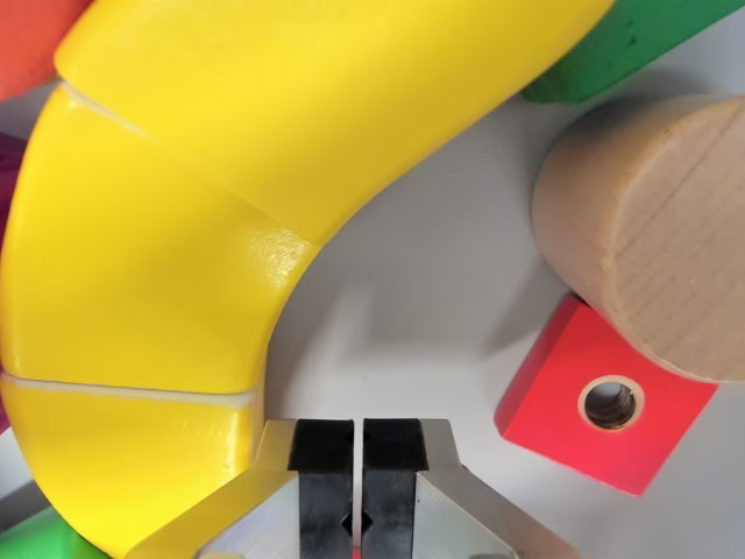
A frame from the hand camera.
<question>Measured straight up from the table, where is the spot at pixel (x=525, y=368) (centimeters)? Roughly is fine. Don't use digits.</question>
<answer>Zero centimetres.</answer>
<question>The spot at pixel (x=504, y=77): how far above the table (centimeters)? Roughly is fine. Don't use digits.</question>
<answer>Five centimetres.</answer>
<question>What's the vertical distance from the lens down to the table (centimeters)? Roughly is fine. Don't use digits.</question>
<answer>Twelve centimetres.</answer>
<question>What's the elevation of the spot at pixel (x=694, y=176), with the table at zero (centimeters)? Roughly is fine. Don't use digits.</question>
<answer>Four centimetres.</answer>
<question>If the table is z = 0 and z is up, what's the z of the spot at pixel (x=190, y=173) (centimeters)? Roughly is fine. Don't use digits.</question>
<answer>Four centimetres.</answer>
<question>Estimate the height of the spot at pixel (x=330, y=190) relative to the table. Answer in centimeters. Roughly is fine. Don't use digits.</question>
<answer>Four centimetres.</answer>
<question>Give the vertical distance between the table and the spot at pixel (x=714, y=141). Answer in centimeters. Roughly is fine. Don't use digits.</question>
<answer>Four centimetres.</answer>
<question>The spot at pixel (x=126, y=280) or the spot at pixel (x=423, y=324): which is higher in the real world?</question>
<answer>The spot at pixel (x=126, y=280).</answer>
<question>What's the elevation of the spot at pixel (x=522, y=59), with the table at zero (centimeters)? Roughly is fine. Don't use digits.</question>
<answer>Five centimetres.</answer>
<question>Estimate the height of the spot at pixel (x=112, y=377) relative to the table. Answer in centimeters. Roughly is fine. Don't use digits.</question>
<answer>Four centimetres.</answer>
